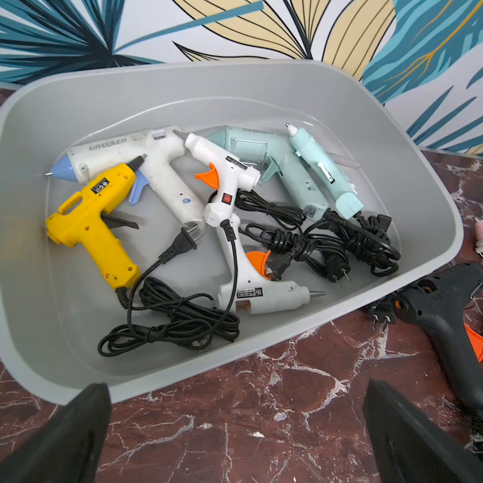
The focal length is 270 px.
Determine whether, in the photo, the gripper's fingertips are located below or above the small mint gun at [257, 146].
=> Below
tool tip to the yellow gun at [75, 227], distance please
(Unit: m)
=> 0.259m
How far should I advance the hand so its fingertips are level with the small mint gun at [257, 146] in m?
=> 0.321m
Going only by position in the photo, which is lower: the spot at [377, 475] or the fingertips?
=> The spot at [377, 475]
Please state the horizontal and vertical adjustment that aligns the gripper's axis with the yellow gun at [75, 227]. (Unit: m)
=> Left by 0.169m and down by 0.028m
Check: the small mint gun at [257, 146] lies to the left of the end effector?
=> No
